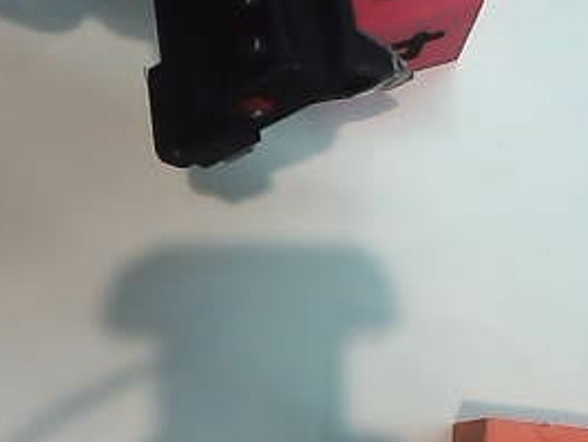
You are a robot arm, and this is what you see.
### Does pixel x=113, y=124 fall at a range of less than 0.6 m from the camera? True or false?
true

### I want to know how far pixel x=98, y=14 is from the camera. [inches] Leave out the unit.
14.2

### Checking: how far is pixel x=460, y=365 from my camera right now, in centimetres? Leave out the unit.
33.7

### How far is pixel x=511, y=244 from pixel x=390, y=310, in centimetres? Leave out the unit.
4.9

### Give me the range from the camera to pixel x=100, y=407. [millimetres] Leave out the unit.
331

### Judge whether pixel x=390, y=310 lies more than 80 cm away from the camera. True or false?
false

